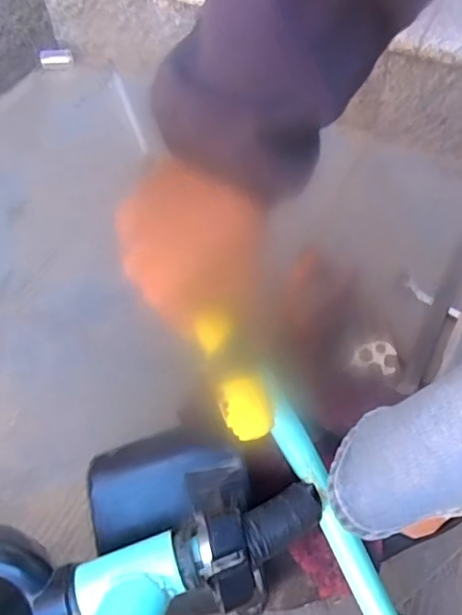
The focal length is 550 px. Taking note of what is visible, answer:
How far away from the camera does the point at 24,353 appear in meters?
0.626

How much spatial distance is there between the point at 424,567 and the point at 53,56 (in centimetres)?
93.1

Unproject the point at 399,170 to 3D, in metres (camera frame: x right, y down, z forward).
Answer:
(0.253, -0.203, 0.803)

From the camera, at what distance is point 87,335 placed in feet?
2.157

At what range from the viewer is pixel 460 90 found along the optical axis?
0.727 meters

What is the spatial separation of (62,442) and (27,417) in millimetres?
47

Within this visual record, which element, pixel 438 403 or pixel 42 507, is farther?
pixel 42 507

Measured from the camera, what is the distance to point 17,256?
73.9 cm

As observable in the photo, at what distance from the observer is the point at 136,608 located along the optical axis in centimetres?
32.0

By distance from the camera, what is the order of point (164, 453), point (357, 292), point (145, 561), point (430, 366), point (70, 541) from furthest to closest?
point (357, 292) > point (430, 366) > point (70, 541) > point (164, 453) > point (145, 561)

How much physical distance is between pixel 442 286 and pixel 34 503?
1.642 ft

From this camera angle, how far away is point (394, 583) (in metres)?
0.465

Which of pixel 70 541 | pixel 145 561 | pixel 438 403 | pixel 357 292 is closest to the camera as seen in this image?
pixel 438 403

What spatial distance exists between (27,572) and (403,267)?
53.0 centimetres

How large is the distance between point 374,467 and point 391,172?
2.015 feet

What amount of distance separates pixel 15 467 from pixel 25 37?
0.693 m

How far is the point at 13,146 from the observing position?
2.763ft

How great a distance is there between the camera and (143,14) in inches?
34.25

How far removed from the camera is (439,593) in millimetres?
458

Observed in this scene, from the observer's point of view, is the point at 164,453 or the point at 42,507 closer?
the point at 164,453

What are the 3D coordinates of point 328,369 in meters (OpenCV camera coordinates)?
(0.109, 0.068, 0.591)

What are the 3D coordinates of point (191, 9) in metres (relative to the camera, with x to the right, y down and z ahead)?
(-0.055, -0.439, 0.833)
